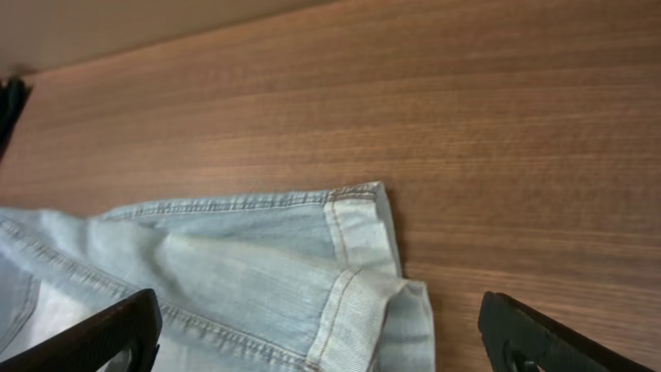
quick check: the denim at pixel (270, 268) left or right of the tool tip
left
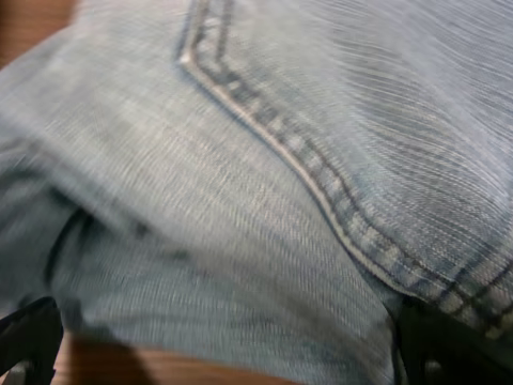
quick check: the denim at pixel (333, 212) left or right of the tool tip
right
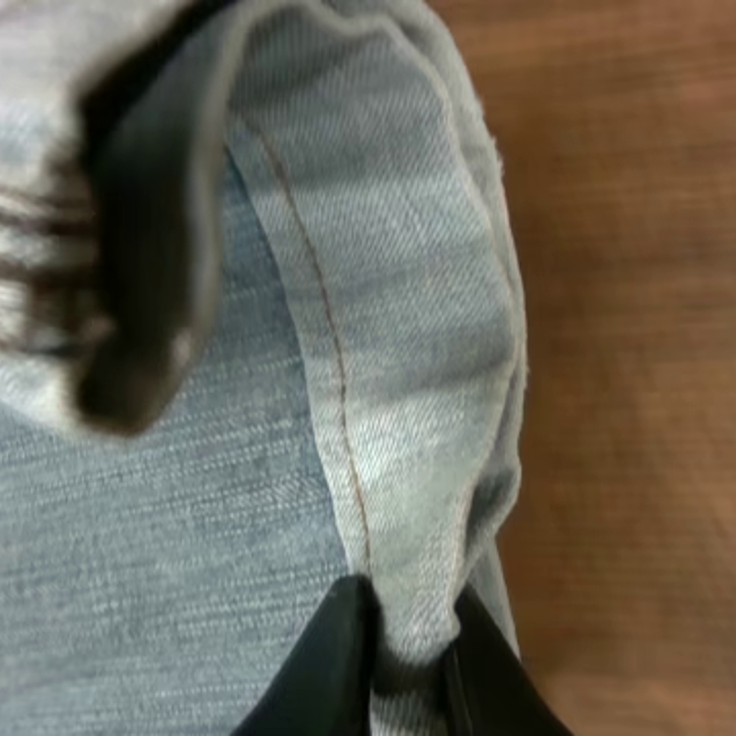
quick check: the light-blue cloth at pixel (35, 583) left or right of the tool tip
left
